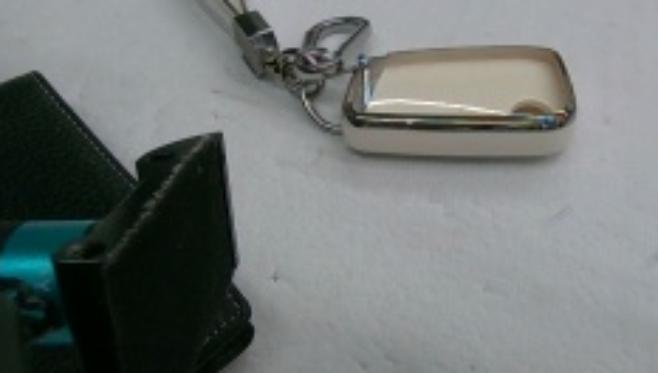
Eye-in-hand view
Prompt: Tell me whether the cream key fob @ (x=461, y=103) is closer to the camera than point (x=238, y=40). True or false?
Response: True

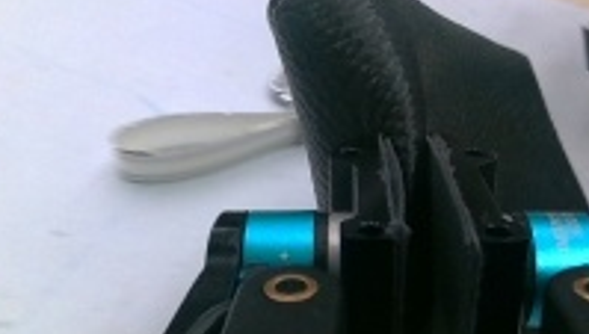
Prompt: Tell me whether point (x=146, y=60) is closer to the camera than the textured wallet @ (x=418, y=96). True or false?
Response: False

